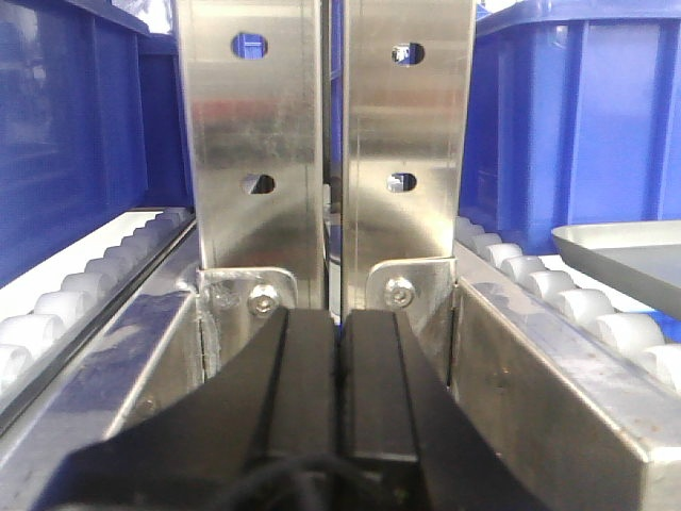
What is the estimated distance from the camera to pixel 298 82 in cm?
18.7

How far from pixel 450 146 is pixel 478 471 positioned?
161 millimetres

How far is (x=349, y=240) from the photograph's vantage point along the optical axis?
21.4 cm

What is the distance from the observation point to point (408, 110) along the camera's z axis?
20.0 centimetres

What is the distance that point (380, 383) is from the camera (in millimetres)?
84

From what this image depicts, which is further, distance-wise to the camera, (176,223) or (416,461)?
(176,223)

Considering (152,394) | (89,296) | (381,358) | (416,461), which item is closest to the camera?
(416,461)

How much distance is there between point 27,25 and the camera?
31.1cm

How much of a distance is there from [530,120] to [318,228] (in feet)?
0.72

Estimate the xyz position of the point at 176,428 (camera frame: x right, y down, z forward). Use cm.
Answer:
(-1.9, 2.5, 6.8)

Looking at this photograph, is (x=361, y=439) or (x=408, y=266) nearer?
(x=361, y=439)

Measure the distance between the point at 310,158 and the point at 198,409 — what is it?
0.13 m

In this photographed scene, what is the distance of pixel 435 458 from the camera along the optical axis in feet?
0.22

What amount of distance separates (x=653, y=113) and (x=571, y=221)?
0.09m

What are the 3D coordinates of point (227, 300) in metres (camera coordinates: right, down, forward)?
(-0.042, 0.029, 0.219)

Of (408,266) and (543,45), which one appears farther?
(543,45)

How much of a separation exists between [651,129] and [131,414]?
36.7cm

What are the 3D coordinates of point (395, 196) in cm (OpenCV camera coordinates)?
(2.7, -1.4, 21.0)

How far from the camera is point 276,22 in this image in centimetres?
17.9

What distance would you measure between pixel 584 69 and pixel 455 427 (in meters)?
0.33

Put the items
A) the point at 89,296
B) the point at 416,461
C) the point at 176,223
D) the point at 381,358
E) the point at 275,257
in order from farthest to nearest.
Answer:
the point at 176,223
the point at 89,296
the point at 275,257
the point at 381,358
the point at 416,461

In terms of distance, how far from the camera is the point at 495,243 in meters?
0.41

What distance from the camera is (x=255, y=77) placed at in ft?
0.60
